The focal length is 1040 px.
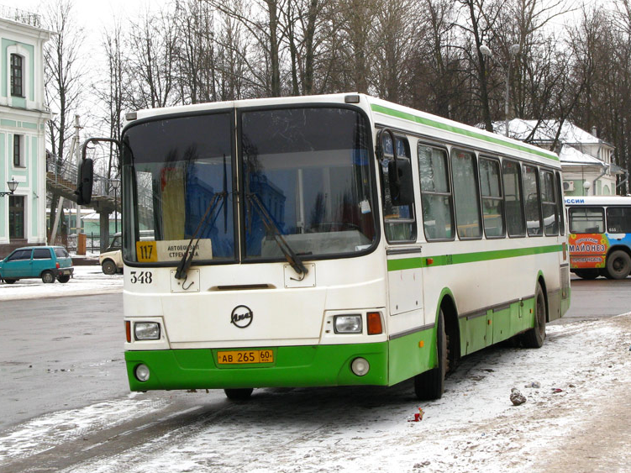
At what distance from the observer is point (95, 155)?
216 ft

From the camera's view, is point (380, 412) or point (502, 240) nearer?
point (380, 412)

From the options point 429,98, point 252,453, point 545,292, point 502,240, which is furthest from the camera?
point 429,98

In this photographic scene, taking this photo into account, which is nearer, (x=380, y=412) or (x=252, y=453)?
(x=252, y=453)

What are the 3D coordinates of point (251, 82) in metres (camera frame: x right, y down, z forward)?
(-2.38, -5.74, 38.59)

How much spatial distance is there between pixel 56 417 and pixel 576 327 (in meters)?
9.96

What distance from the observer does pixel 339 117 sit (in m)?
8.68

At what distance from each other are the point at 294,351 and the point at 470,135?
429cm

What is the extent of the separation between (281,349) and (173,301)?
1.03m

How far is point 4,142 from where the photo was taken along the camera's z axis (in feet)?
179

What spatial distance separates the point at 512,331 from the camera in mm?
12844

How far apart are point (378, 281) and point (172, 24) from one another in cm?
4056

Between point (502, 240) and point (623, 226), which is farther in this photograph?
point (623, 226)

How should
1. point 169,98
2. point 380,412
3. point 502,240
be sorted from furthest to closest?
point 169,98, point 502,240, point 380,412

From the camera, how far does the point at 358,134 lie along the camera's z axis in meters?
8.65

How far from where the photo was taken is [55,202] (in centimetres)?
6466

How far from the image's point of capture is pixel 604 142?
74.4 meters

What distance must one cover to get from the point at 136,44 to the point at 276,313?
1872 inches

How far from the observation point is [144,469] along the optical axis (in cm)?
737

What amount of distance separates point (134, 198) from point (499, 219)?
5115 mm

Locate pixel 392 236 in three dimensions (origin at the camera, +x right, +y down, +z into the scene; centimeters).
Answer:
(66, 0, 884)

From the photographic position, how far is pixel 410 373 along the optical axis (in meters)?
9.04

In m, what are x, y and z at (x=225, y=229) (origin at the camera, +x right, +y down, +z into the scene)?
(-0.76, -0.06, 8.74)
